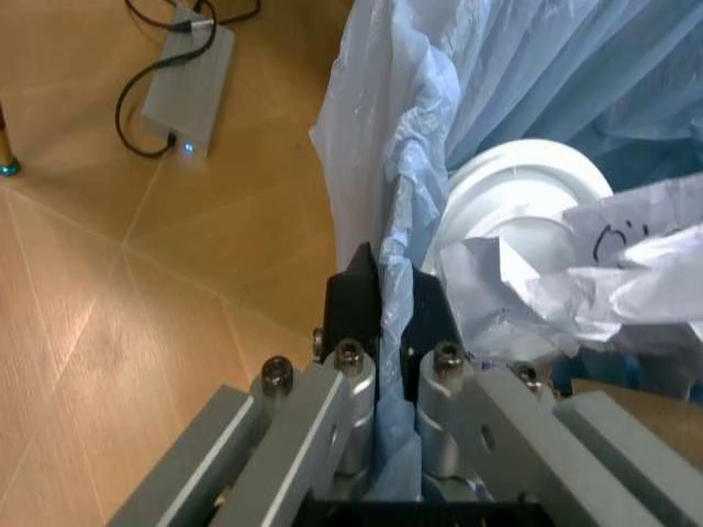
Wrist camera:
Q: Which one is less deep in the scene, the spot at (136,349) or the spot at (205,91)?
A: The spot at (136,349)
Q: The spot at (32,40) — depth?
A: Around 26.2 inches
Q: Could you work out the distance between the spot at (136,349) and the spot at (205,91)?
A: Around 16.4 inches
